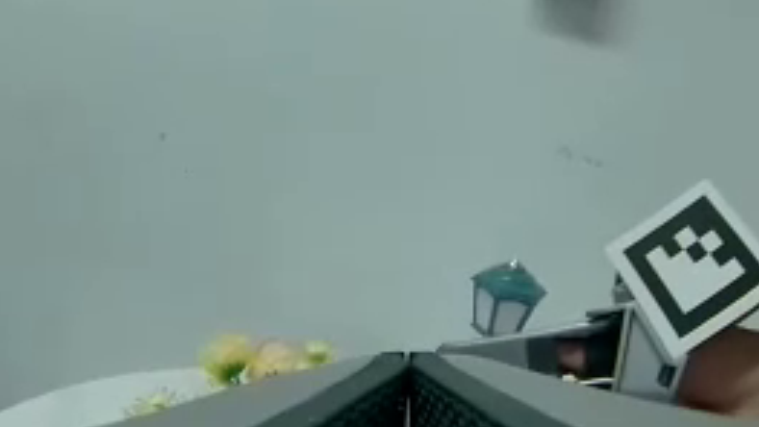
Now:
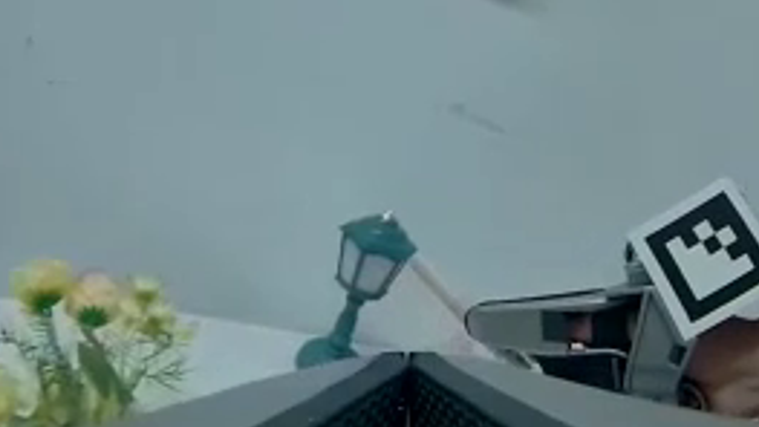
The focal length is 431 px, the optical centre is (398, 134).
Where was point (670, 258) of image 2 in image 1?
moved
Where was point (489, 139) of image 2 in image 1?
[597, 175]
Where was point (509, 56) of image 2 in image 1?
[604, 92]
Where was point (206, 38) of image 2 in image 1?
[323, 118]
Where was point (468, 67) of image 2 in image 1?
[568, 110]
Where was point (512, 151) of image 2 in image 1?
[621, 183]
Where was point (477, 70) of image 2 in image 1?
[576, 111]
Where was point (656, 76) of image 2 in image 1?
[750, 85]
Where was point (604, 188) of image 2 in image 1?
hidden
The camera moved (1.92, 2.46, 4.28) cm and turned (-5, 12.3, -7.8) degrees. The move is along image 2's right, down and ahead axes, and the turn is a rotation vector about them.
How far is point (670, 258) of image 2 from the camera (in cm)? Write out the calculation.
In image 1: it moved, so can't triangulate
Estimated depth ≈ 20.5 cm
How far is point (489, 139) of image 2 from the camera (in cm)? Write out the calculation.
In image 1: (597, 175)
Lens distortion: too large to triangulate
Estimated depth ≈ 53.1 cm
